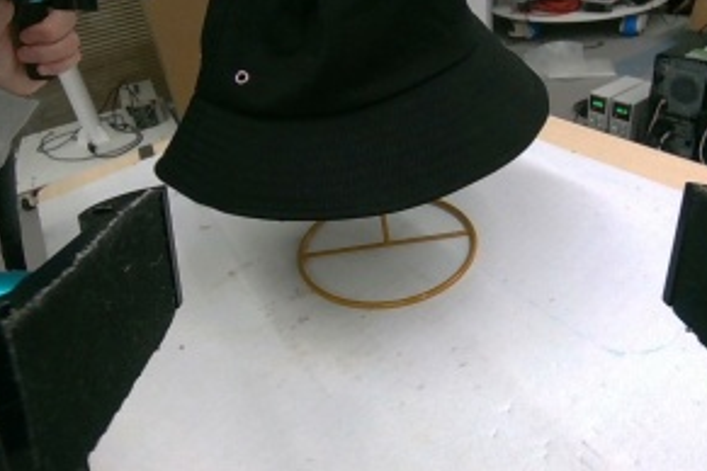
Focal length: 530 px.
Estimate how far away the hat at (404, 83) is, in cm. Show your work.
Real size ≈ 23.3 cm
Endpoints: (205, 20), (541, 127)
Apparent size = sqrt((541 - 205)^2 + (127 - 20)^2) = 353 px
Distance = focal length * real size / apparent size = 530 * 23.3 / 353 = 35.0 cm
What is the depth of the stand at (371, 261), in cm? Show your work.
Real size ≈ 15.1 cm
Endpoints: (301, 274), (476, 244)
Apparent size = sqrt((476 - 301)^2 + (274 - 244)^2) = 178 px
Distance = focal length * real size / apparent size = 530 * 15.1 / 178 = 45.0 cm
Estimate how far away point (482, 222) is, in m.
0.476
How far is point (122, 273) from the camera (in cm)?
7.8
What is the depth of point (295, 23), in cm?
33.6
